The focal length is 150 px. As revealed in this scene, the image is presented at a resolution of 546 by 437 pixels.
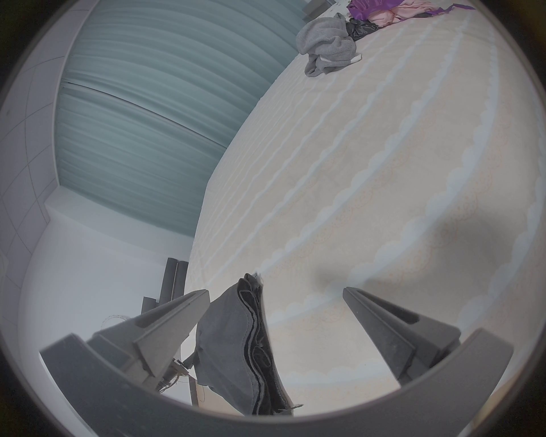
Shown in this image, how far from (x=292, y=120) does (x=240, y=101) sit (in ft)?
4.065

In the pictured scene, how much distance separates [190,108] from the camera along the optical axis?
42.43 inches

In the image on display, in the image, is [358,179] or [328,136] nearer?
[358,179]

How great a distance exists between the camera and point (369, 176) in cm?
13.3

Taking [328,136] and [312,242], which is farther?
[328,136]

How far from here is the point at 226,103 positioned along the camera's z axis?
1129 mm

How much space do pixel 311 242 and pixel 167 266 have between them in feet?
7.783

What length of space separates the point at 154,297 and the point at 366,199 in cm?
260.7

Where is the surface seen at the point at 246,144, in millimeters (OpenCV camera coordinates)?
(-115, -324, 601)

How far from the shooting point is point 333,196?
0.535 feet

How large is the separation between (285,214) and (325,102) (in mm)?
239

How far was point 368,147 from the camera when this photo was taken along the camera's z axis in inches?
5.57

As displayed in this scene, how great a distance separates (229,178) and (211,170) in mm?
1192

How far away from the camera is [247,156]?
0.515 metres

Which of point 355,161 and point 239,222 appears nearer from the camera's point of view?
point 355,161

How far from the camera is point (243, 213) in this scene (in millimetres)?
351

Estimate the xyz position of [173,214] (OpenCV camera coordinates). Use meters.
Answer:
(-1.450, -0.065, 1.915)

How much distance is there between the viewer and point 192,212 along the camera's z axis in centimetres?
196.9

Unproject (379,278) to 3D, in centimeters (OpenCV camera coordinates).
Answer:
(8.7, 4.9, 9.8)

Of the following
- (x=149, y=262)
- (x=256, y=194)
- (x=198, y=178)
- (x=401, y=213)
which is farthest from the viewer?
(x=149, y=262)

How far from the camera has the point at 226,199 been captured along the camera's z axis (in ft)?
1.718

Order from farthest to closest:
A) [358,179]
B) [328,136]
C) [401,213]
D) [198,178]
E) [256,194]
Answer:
[198,178], [256,194], [328,136], [358,179], [401,213]

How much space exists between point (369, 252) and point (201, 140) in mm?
1692
